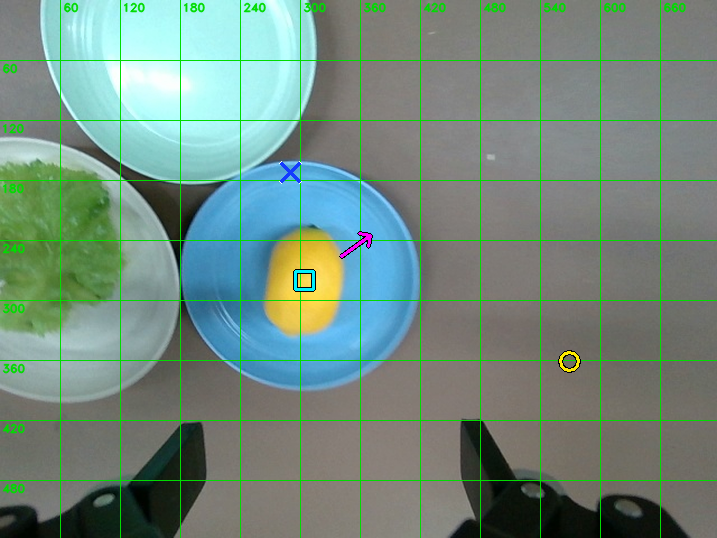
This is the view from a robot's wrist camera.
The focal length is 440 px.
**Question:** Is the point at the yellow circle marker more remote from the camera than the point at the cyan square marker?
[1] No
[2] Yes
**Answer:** 2

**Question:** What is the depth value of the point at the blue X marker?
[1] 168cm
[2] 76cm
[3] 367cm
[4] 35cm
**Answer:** 4

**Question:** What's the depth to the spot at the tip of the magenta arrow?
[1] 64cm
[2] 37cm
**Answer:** 2

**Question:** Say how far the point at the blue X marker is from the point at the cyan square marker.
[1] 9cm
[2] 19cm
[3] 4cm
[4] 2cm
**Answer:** 1

